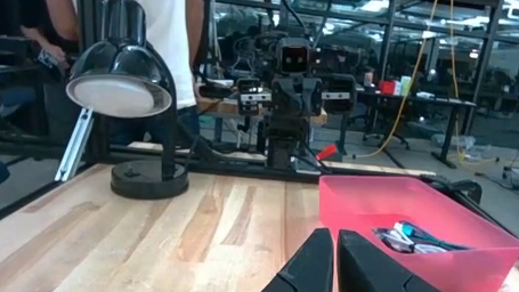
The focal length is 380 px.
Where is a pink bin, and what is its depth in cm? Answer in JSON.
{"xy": [367, 203], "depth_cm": 64.6}
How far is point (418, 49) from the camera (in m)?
4.322
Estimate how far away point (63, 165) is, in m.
0.640
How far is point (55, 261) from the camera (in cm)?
40.8
